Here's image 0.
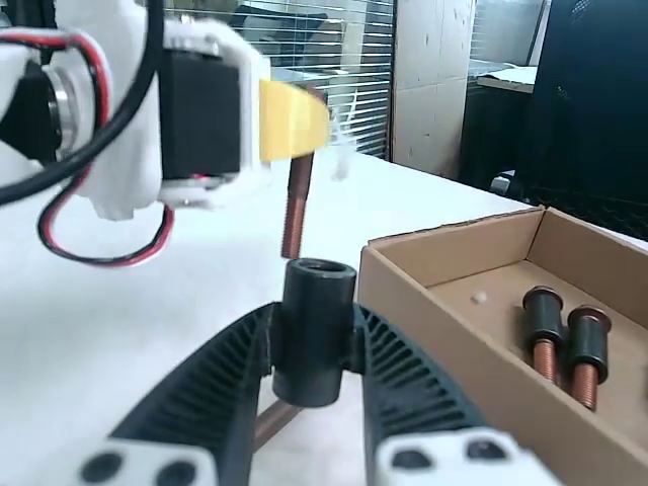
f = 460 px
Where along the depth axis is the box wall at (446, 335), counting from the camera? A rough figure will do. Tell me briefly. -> Looks like 0.20 m.
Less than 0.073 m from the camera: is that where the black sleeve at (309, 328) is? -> no
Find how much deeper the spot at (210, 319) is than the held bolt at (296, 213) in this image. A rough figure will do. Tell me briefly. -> 0.06 m.
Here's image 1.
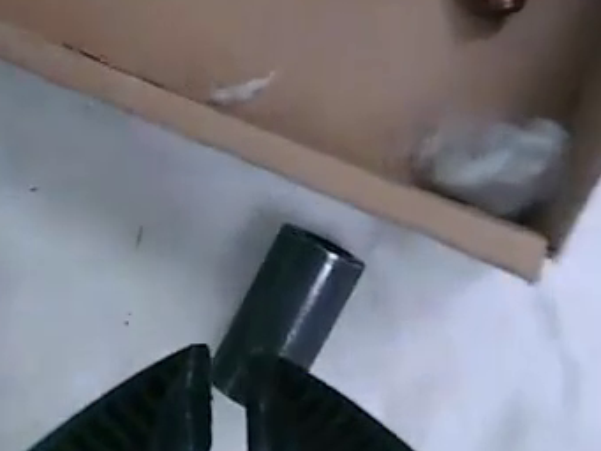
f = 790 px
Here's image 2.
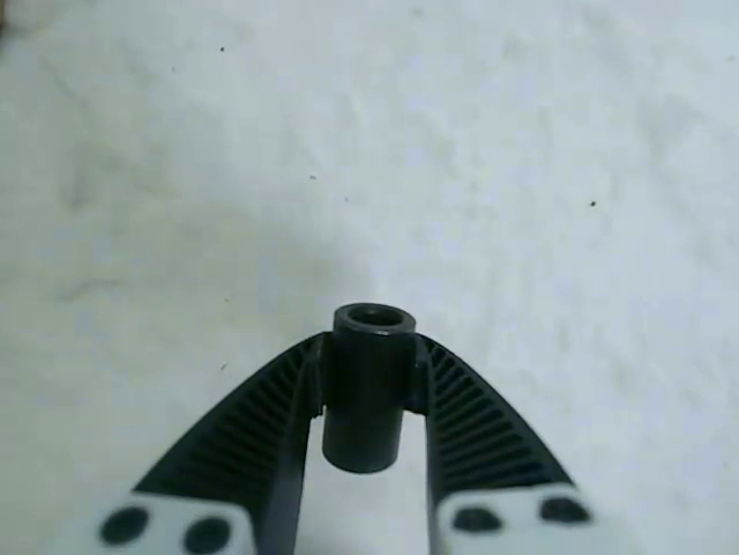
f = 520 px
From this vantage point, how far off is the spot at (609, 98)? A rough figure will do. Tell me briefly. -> About 0.13 m from the camera.
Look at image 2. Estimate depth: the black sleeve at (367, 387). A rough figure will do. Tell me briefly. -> The depth is 0.12 m.
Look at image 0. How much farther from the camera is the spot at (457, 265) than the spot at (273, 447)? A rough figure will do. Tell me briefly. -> About 0.09 m.
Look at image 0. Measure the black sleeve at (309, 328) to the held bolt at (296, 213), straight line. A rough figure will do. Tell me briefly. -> roughly 0.09 m
